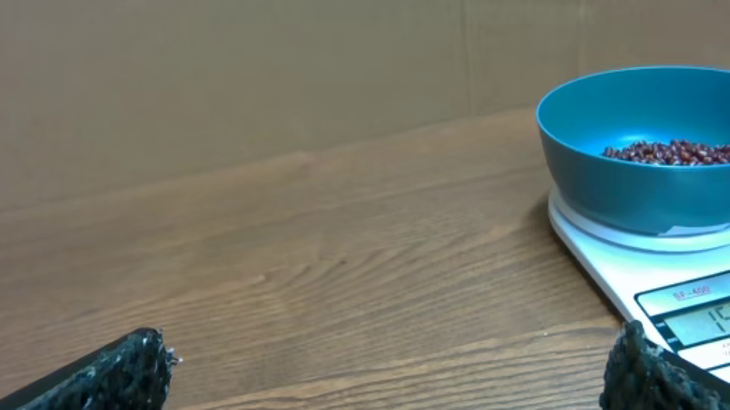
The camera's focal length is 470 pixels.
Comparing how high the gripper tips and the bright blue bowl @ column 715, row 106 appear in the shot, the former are lower.
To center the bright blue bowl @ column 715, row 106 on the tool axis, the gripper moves 9.8 inches to the right and 1.0 inches down.
